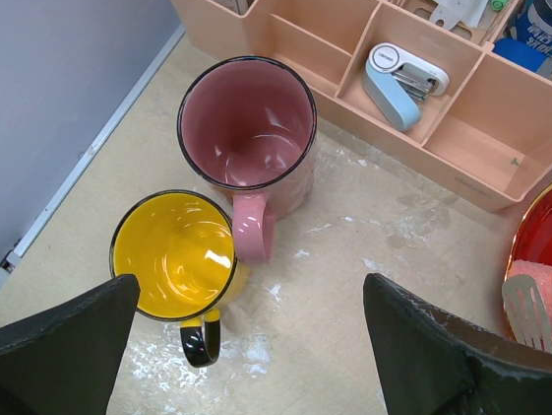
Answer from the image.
Tell me if pixel (114, 313) is beyond 29 cm from the camera. Yes or no?
No

Could you work out the distance between pixel (273, 142) and pixel (317, 297)? In centimeters, please. Reply in plain English.
They're about 13.9 cm apart.

Estimate, in the real 3D scene, the distance from pixel (151, 388) to pixel (213, 159). In centimeters, please. Reply in plain English.
Somewhere around 20.0 cm.

I want to know how far pixel (408, 272) is from pixel (114, 313). In centimeters, please. Reply in plain English.
About 25.8 cm, straight-line.

Is it more than 10 cm from the camera to pixel (213, 159)? Yes or no?
Yes

